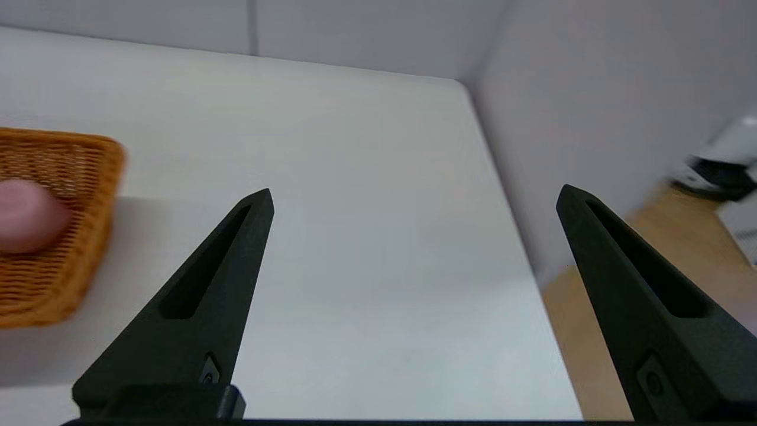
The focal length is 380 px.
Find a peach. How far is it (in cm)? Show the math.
Pixel: (26, 215)
Opposite edges: (35, 183), (35, 250)
Apparent span = 250 - 183 = 67 px
True span ~ 6.2 cm
Distance = focal length * true span / apparent span = 380 * 6.2 / 67 = 35.2 cm
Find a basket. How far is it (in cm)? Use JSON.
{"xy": [89, 229], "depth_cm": 31.2}
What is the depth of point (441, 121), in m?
0.63
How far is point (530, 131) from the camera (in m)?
0.52
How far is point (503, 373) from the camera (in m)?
0.39
